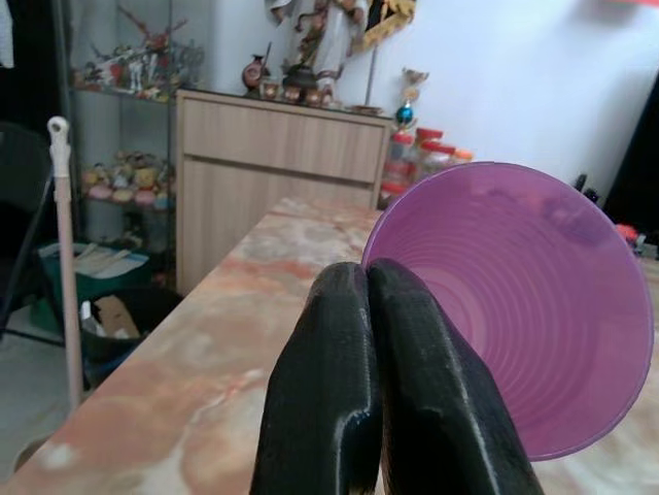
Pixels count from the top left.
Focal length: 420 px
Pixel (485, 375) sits 6 cm from the camera.
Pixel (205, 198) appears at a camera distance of 121 cm.
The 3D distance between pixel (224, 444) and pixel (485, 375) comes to 25 cm.
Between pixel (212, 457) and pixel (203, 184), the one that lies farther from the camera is pixel (203, 184).
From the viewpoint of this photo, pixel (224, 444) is 27 cm away.
